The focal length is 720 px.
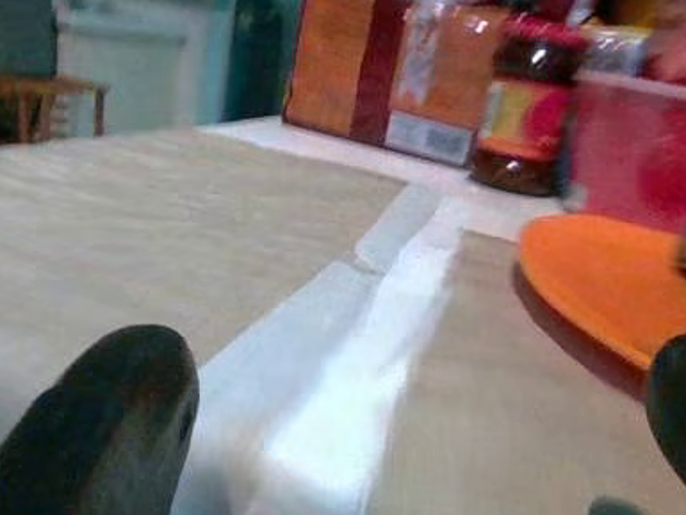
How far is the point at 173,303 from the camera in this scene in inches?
7.59

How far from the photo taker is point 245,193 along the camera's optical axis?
12.90 inches

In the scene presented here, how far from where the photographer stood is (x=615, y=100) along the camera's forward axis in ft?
1.275

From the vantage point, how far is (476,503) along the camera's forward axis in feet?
0.417

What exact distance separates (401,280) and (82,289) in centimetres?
10.4

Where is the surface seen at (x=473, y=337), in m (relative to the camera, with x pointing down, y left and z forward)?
(0.023, -0.038, 0.206)

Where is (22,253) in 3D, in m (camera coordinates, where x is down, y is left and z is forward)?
(-0.001, 0.092, 0.210)

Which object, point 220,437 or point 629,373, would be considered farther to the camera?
point 629,373

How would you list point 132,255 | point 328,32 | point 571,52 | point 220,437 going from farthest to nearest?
point 328,32
point 571,52
point 132,255
point 220,437

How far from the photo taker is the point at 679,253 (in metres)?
0.310

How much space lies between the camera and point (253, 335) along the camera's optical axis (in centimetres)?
18.2

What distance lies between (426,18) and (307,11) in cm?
9.5

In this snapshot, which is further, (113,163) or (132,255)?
(113,163)

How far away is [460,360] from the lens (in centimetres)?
18.7

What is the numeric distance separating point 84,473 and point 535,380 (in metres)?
0.139

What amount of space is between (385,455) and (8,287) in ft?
0.356

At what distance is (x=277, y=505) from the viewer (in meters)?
0.126

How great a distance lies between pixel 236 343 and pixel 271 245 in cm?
8.7

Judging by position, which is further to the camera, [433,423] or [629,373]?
[629,373]

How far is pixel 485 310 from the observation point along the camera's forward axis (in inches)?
9.07

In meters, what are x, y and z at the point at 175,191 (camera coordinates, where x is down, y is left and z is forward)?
(-0.027, 0.070, 0.309)

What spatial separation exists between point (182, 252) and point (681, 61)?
0.985 feet

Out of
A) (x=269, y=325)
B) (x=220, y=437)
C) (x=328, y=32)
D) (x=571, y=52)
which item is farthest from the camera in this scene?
(x=328, y=32)
